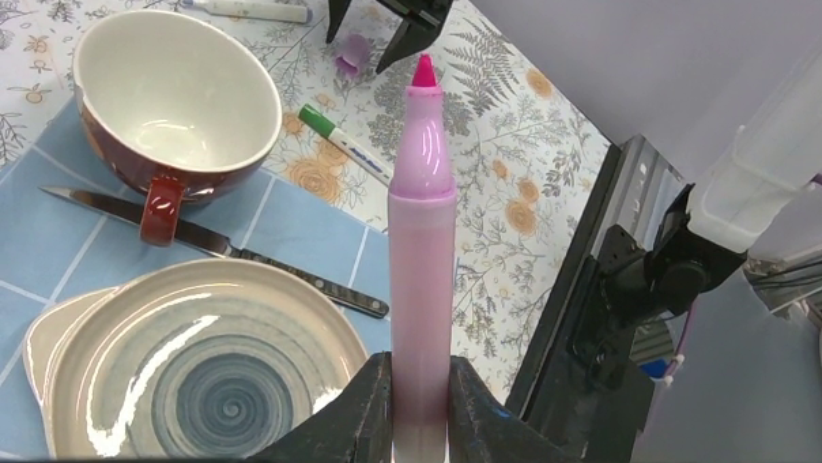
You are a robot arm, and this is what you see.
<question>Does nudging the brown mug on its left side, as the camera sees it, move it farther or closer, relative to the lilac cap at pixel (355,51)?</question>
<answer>closer</answer>
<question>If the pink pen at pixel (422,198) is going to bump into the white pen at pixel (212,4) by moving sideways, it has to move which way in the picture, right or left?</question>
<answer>left</answer>
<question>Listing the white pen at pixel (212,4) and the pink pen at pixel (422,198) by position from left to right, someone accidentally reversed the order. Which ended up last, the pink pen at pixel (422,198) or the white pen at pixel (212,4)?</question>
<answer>the white pen</answer>
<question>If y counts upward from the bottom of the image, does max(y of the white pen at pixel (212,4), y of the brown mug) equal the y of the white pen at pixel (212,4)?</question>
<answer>yes</answer>
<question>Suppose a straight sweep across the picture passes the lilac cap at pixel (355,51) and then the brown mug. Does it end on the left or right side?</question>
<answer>left</answer>
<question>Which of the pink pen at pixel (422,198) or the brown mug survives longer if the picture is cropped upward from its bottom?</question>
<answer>the brown mug</answer>
